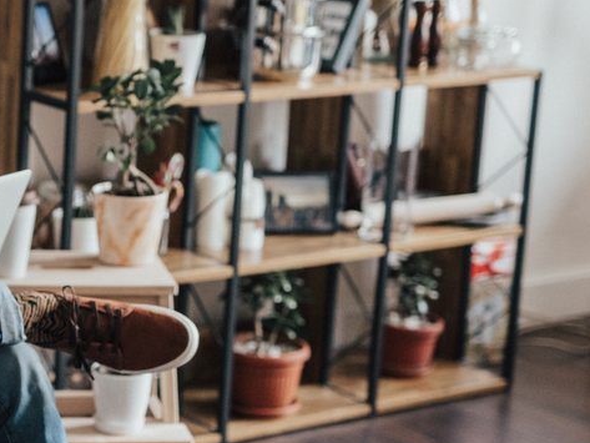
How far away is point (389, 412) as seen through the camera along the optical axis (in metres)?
3.91

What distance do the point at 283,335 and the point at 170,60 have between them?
3.09ft

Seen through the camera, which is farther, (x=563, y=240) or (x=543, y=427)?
(x=563, y=240)

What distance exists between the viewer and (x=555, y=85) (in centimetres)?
470

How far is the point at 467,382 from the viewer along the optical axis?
4122 mm

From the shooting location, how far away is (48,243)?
328cm

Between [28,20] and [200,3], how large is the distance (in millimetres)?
525

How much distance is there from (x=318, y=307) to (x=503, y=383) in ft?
1.88

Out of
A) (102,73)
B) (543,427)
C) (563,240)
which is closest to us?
(102,73)

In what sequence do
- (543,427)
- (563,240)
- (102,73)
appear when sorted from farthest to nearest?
(563,240)
(543,427)
(102,73)

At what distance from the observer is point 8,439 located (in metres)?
2.29

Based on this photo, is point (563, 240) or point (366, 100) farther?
point (563, 240)

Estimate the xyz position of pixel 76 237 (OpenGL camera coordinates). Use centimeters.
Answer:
(-46, -3, -319)

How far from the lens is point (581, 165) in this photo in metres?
4.86

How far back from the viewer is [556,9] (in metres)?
4.63

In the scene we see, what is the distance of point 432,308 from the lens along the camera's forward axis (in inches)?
169

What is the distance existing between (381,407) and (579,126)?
1374 mm

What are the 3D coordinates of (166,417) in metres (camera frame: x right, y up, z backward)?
(-0.26, -0.40, -3.04)

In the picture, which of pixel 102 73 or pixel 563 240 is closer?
pixel 102 73

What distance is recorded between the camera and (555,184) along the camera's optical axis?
189 inches

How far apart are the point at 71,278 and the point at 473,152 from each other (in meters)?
1.54

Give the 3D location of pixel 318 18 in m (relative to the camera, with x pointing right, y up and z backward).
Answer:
(0.06, 0.50, -3.73)

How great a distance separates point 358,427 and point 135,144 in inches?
40.9
